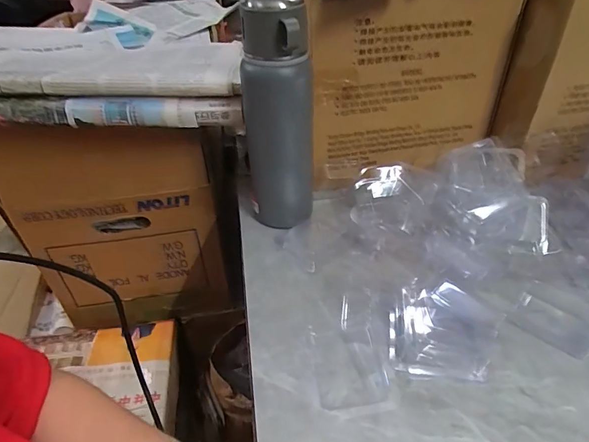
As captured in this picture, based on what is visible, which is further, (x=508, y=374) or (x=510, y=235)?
(x=510, y=235)

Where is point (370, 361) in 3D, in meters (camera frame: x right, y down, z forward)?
(0.074, 0.136, 0.385)

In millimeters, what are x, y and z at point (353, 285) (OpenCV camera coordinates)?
(67, 74, 454)

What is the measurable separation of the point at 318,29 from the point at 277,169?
0.171 metres

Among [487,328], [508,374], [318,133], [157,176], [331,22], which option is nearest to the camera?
[508,374]

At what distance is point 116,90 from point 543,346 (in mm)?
550

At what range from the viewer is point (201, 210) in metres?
0.691

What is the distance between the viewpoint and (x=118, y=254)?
0.728m

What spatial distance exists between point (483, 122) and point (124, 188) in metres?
0.558

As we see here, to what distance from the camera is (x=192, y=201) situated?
0.678 m

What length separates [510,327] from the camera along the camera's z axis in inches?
16.08

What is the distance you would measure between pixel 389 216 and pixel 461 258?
10.6 centimetres

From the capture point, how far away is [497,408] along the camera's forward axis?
344 millimetres

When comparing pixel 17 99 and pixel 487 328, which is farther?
pixel 17 99

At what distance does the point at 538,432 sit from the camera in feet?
1.073

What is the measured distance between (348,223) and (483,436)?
279 millimetres

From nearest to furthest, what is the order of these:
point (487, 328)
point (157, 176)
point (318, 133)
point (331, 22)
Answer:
point (487, 328) < point (331, 22) < point (318, 133) < point (157, 176)

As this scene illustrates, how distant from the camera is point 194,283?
804 mm

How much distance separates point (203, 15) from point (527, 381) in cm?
96.7

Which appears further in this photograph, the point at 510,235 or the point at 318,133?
the point at 318,133

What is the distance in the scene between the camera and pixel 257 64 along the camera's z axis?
422 mm

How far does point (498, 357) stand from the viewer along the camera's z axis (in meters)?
0.381

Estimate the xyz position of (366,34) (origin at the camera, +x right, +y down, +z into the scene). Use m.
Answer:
(0.086, -0.223, 0.478)
